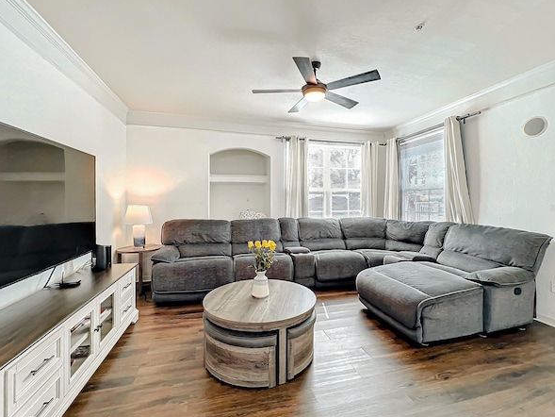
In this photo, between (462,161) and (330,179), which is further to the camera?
(330,179)

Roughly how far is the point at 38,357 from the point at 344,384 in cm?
184

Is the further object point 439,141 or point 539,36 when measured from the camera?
point 439,141

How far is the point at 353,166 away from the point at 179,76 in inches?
146

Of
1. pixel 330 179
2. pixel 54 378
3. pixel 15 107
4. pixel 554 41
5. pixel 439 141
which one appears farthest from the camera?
pixel 330 179

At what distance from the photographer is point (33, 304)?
6.05 ft

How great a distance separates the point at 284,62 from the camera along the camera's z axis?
8.99 feet

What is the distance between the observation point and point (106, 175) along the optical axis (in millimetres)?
3564

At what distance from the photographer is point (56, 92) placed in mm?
2448

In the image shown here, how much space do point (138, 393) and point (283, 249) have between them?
280cm

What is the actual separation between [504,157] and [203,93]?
13.1 ft

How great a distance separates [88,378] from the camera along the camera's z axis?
75.2 inches

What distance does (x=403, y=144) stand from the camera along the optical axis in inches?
198

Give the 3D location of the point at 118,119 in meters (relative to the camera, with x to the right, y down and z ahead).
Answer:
(-2.31, -1.30, 3.96)

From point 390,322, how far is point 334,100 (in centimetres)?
236

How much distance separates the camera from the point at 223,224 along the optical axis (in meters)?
4.38

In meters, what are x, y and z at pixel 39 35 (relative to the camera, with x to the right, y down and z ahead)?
(-1.90, -1.38, 2.18)

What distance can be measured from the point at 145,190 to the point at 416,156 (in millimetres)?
4760

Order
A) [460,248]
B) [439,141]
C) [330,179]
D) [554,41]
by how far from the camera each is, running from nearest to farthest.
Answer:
[554,41] → [460,248] → [439,141] → [330,179]

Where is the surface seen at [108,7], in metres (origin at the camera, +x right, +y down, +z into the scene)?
(-1.23, -1.48, 1.99)

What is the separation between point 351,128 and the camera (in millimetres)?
5331

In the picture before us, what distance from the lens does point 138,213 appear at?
387cm

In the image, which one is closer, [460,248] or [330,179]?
[460,248]
